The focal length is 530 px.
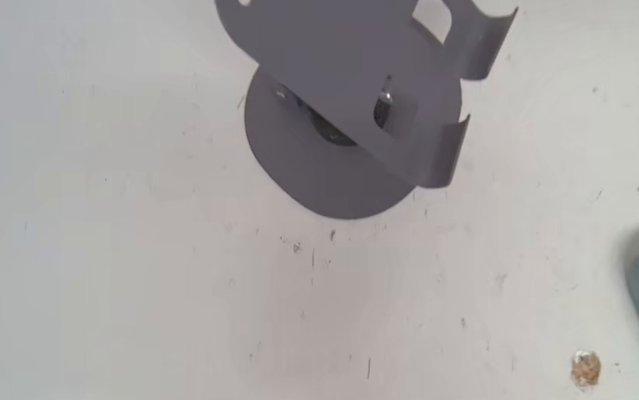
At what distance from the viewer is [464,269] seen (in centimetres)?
19.7

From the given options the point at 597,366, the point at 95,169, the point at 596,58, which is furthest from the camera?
the point at 95,169

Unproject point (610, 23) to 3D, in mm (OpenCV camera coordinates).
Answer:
(115, -63, 213)

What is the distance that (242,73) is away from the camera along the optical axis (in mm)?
243

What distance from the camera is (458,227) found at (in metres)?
0.203

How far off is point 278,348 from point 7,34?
0.202 metres

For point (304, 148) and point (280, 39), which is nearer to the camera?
point (280, 39)

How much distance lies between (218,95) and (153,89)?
0.105 ft

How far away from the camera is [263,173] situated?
22.7cm

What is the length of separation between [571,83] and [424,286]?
0.094 meters

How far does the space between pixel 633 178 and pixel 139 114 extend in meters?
0.207

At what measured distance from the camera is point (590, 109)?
0.673 ft

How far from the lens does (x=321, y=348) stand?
0.200 metres

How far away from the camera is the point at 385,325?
198 mm

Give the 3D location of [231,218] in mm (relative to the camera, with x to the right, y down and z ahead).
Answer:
(-36, 9, 225)

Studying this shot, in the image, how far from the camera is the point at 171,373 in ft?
0.692

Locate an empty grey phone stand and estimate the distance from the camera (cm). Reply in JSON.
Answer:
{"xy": [347, 15], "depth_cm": 16.1}
